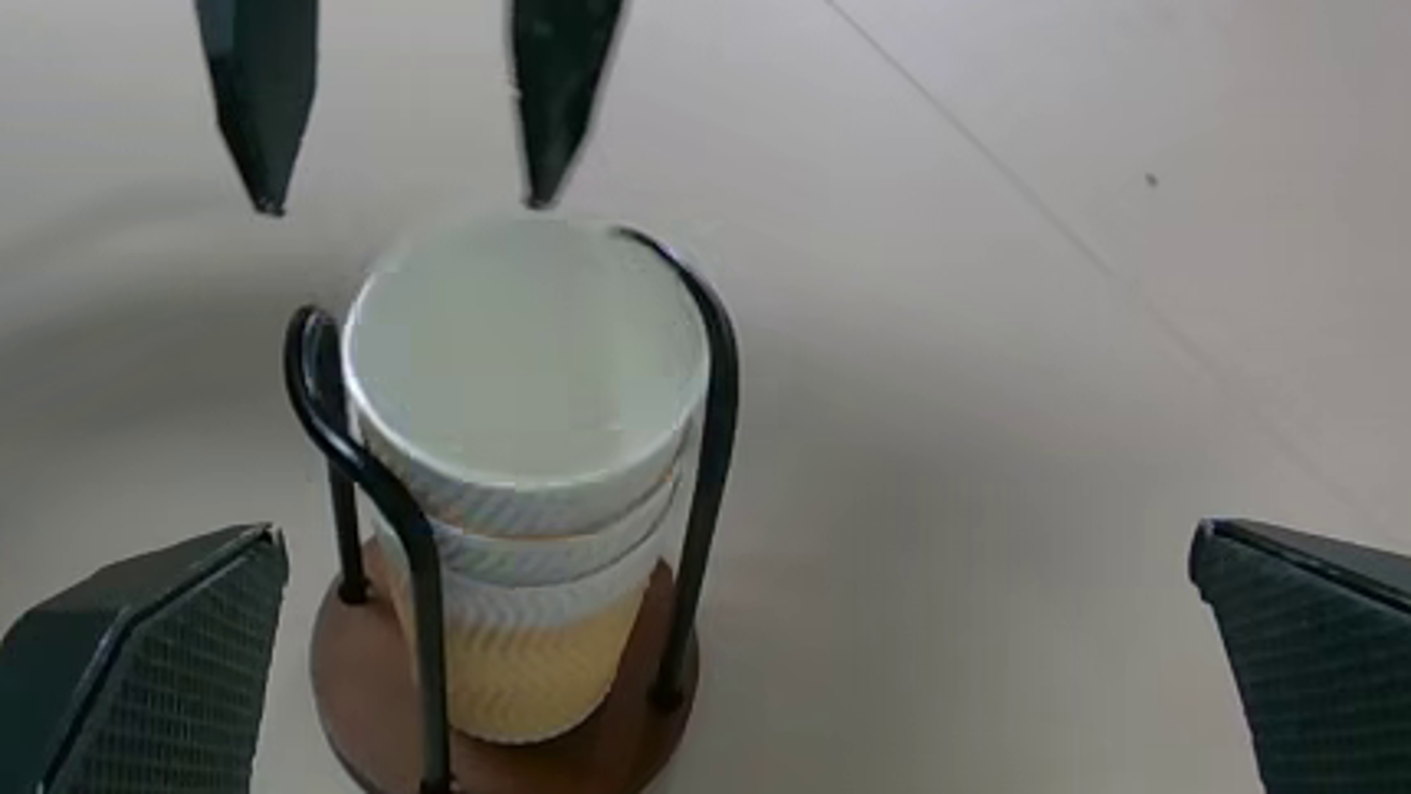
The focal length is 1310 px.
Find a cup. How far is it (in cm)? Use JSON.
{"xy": [523, 349], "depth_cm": 26.1}
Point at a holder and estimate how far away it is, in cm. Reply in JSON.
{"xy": [447, 782], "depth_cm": 31.3}
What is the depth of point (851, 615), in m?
0.367
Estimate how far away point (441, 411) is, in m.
0.248
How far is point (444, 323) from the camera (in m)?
0.259
